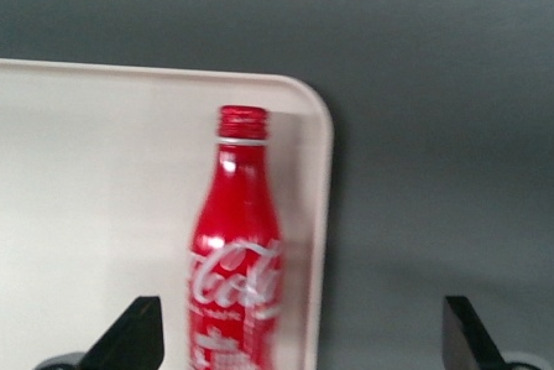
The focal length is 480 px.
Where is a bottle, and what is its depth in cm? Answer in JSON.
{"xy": [231, 277], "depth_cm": 24.6}
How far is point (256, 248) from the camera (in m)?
0.249
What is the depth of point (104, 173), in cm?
30.9
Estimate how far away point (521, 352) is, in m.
0.279
